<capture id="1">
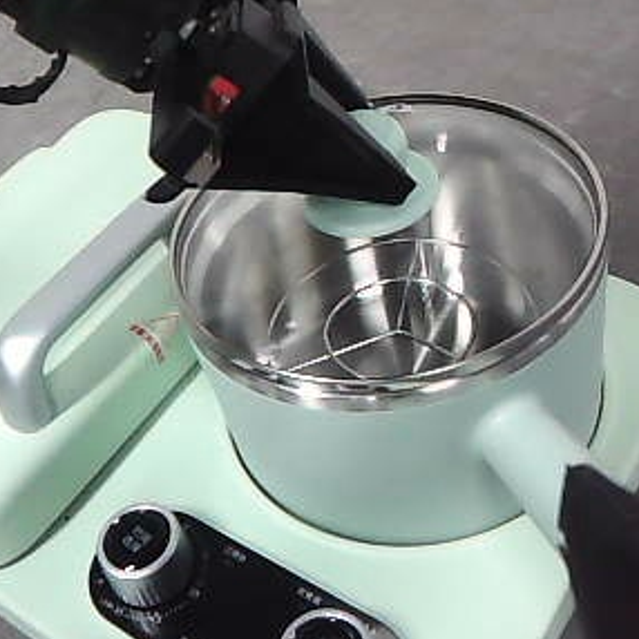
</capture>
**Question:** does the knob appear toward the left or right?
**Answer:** left

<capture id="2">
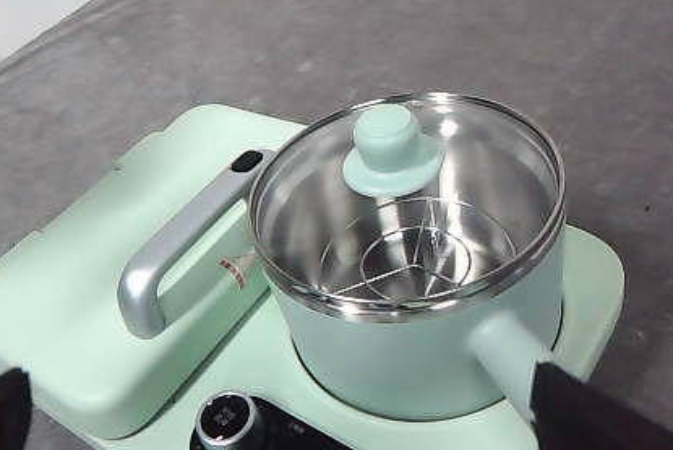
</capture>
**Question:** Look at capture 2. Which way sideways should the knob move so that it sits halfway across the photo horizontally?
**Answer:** right

